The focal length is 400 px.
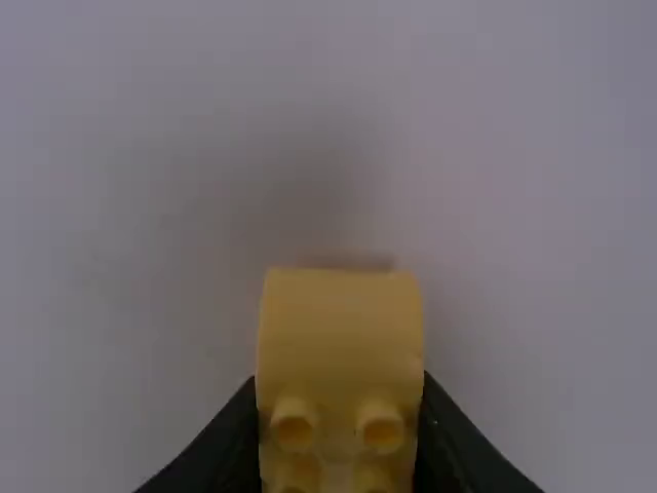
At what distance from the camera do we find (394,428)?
0.08m

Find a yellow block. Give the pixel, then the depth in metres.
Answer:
(339, 333), 0.079 metres

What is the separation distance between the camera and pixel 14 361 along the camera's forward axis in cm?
10.0

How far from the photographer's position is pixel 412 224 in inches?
3.97

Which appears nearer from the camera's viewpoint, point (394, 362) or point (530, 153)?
point (394, 362)

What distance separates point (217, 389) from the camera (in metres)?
0.11

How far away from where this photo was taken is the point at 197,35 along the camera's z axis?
0.293 ft

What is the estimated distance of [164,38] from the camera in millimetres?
89

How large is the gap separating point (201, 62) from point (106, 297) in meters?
0.06

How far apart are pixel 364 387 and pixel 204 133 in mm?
67

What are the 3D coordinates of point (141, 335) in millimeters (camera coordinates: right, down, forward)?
(-50, 22, 101)

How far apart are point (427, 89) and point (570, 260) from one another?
0.06 m

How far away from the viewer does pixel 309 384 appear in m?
0.08

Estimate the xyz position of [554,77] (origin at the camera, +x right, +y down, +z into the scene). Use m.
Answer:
(0.053, -0.042, 0.097)

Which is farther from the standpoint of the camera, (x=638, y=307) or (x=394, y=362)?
(x=638, y=307)

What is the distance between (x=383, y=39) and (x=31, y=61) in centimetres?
7.9

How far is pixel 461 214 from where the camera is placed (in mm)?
101
